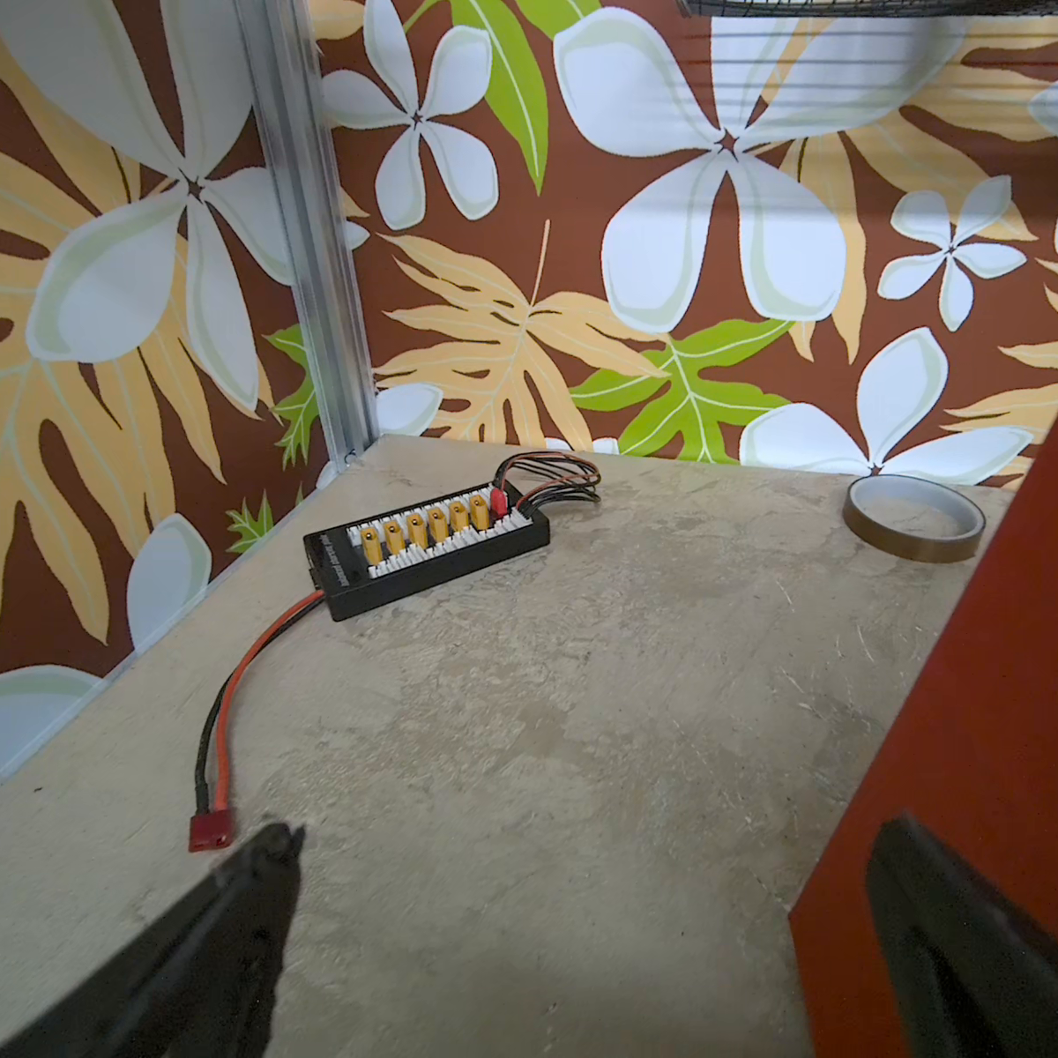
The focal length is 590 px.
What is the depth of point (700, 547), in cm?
39.0
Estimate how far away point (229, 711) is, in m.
0.274
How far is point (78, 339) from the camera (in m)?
0.315
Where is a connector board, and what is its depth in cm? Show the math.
Location: (377, 560)
Opposite edges: (313, 581), (533, 507)
Span in the image = √((533 - 313)² + (581 - 507)²) = 232 px
True span ≈ 13.6 cm
Depth = focal length × true span / span in the image = 590 × 13.6 / 232 = 34.6 cm
